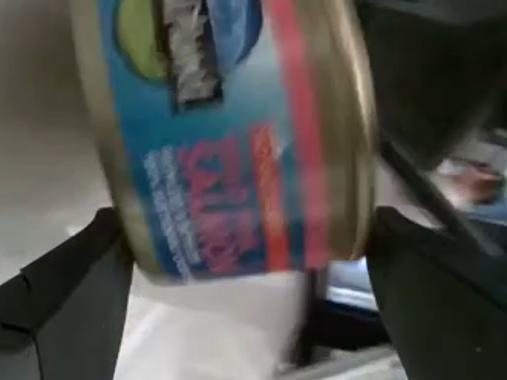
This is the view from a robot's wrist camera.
Lining my fingers up with the gold-lidded tin near (222,57) takes a sideways move of 0.007 meters to the left.
The distance between the lens and the gold-lidded tin near (222,57) is 0.080 meters.
